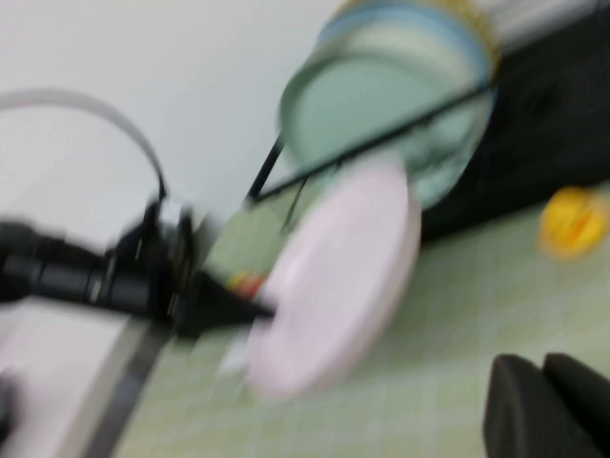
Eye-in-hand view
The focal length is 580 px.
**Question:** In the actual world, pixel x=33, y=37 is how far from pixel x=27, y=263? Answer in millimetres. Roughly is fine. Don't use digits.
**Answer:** five hundred fifty-two millimetres

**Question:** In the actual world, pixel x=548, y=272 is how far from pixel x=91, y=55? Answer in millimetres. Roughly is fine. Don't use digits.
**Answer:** seven hundred millimetres

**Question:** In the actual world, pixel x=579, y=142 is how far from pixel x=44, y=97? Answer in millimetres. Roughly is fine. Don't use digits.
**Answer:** eight hundred seven millimetres

